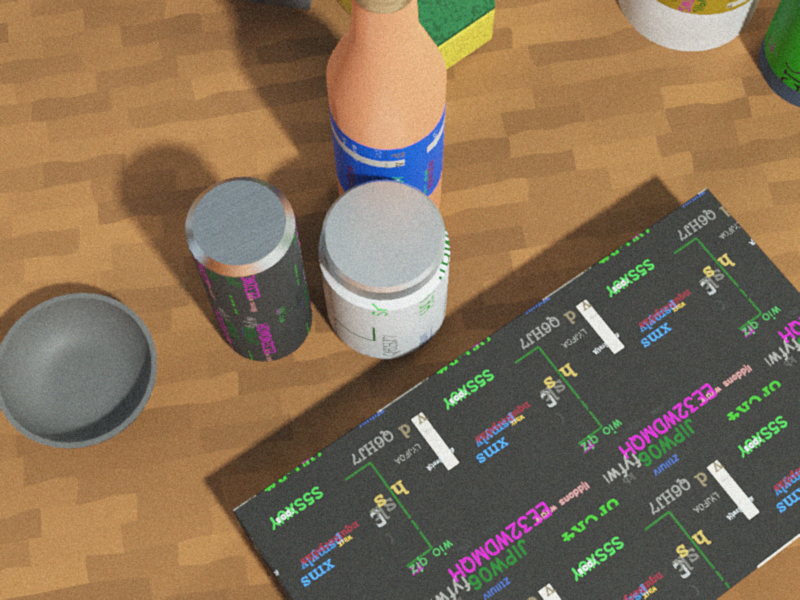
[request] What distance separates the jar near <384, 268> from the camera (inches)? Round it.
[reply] 27 inches
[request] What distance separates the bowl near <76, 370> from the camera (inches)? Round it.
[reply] 30 inches
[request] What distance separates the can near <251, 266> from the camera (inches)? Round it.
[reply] 25 inches
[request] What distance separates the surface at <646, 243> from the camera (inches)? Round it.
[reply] 29 inches
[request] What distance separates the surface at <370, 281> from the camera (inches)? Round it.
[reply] 26 inches
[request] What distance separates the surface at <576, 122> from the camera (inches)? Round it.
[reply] 32 inches
